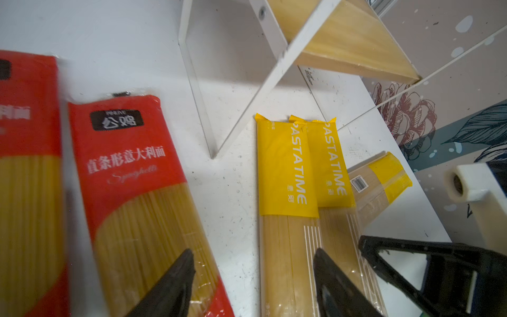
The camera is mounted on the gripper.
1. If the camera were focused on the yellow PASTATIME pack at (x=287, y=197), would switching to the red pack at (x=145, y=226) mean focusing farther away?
no
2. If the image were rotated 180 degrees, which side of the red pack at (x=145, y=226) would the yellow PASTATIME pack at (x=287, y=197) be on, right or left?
left
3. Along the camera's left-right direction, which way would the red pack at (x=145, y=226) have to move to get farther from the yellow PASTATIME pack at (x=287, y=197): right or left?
left
